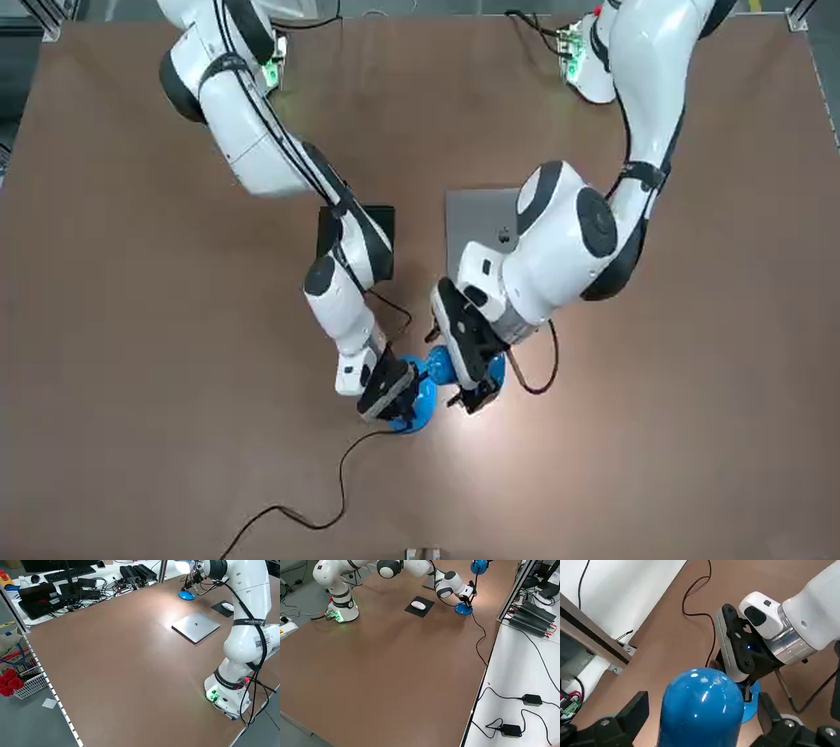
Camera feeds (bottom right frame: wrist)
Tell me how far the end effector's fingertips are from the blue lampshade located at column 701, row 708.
3.7cm
